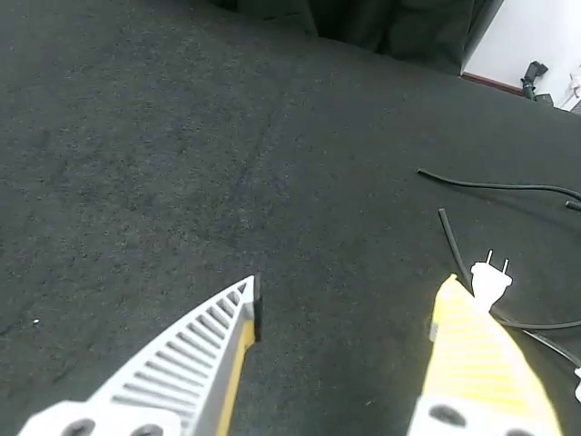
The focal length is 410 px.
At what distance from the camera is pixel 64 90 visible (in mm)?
326

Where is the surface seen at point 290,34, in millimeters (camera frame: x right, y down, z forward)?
(9, -183, 421)

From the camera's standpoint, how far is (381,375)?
238 millimetres

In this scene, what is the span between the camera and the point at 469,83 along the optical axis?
423 mm

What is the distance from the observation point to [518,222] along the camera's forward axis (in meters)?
0.324

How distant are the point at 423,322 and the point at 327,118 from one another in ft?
0.607

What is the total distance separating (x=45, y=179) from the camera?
0.278m

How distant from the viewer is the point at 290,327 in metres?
0.245

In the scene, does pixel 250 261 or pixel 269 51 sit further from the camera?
pixel 269 51

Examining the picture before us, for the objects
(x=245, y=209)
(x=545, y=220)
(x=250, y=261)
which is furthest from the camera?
(x=545, y=220)

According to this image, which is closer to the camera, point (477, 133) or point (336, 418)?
point (336, 418)

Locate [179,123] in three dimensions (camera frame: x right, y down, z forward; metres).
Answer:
(-0.080, -0.071, 0.325)

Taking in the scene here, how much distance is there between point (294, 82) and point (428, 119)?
4.98 inches

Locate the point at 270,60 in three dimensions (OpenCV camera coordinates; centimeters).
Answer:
(-0.9, -14.5, 39.1)

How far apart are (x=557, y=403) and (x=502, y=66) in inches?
53.76

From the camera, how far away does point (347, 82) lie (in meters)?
0.390

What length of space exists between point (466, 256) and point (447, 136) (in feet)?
0.406

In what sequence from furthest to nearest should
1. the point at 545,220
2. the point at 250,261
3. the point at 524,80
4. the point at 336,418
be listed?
the point at 524,80, the point at 545,220, the point at 250,261, the point at 336,418

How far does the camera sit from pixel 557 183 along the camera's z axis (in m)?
0.358

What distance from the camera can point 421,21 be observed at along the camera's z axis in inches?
17.83

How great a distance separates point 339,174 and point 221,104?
0.379 ft

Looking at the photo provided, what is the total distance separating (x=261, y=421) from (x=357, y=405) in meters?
0.053

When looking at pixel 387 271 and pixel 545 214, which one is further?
pixel 545 214
